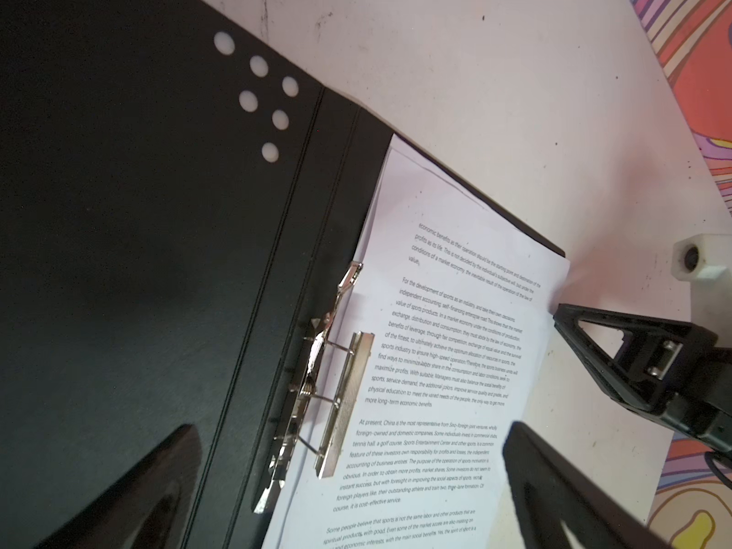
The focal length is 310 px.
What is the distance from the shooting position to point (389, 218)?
17.8 centimetres

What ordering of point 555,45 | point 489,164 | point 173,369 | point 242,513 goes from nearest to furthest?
point 173,369 < point 242,513 < point 489,164 < point 555,45

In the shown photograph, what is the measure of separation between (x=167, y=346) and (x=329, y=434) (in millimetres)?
83

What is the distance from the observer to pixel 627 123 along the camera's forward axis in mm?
316

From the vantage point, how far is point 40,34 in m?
0.09

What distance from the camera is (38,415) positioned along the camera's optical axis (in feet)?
0.35

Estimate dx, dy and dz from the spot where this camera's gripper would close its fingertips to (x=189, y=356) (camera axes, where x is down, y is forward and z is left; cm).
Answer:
(-1.6, 3.6, 7.1)

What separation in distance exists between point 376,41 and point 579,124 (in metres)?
0.21

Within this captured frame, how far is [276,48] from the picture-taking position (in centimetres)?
13.2

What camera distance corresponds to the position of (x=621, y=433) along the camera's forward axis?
43.8 cm

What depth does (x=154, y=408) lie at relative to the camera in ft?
0.41

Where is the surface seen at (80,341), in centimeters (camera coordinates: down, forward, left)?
(2.4, 10.9, 10.8)

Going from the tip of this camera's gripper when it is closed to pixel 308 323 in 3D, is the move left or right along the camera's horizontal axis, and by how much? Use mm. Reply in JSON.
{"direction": "left", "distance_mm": 23}

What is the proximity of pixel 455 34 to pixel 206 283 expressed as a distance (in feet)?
0.63

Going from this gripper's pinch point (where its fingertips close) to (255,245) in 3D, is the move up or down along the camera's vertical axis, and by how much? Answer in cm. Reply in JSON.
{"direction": "up", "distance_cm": 6.2}

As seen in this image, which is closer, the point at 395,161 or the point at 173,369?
the point at 173,369

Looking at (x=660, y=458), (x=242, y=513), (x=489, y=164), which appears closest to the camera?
(x=242, y=513)

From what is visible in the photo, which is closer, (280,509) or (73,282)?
(73,282)

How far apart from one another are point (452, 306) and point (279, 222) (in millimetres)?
132

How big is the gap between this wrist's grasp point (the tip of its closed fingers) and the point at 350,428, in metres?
0.10

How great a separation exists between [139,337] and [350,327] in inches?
3.93

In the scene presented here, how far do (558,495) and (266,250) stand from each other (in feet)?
0.42

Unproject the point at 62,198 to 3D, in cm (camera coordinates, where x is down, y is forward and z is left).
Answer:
(-2.5, 10.0, 10.7)

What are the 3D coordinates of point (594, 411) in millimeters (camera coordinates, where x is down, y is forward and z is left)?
(150, 380, -265)

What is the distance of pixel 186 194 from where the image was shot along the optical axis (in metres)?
0.12

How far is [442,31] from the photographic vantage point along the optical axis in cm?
18.0

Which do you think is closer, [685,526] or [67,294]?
[67,294]
